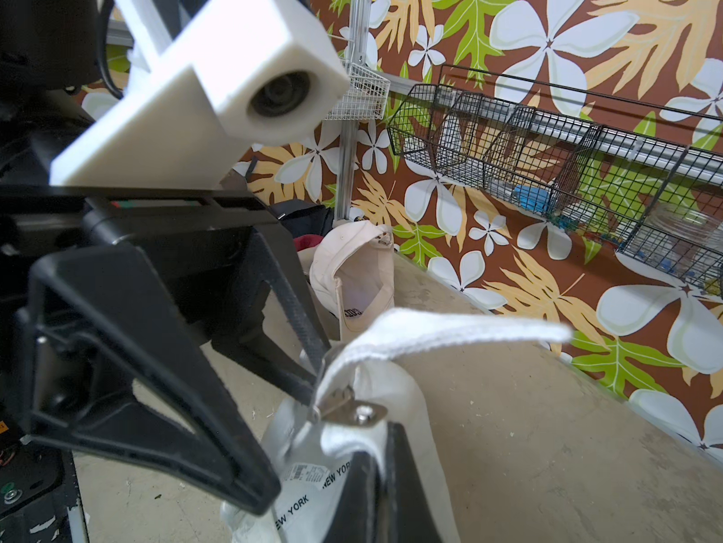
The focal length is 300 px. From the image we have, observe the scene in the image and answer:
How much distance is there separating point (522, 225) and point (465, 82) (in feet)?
1.00

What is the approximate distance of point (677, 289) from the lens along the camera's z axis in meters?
0.47

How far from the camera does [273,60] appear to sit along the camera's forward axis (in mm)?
76

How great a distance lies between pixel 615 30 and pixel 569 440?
0.60 m

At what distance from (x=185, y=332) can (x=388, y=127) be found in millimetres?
819

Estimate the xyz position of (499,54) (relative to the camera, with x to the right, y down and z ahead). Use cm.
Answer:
(26.5, -38.5, 56.5)

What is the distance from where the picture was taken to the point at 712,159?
38.7 cm

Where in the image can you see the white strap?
(460,328)

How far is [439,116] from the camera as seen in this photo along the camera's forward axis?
2.259 ft

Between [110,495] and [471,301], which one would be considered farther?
[471,301]

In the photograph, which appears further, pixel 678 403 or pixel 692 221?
pixel 678 403

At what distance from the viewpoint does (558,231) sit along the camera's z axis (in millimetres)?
584

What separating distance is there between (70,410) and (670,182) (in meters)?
0.68

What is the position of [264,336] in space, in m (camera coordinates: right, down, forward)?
(-0.050, 0.032, 0.161)

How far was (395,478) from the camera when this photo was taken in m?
0.07

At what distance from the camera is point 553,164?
55.2 centimetres

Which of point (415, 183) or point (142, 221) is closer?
point (142, 221)

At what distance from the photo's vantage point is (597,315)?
0.57m
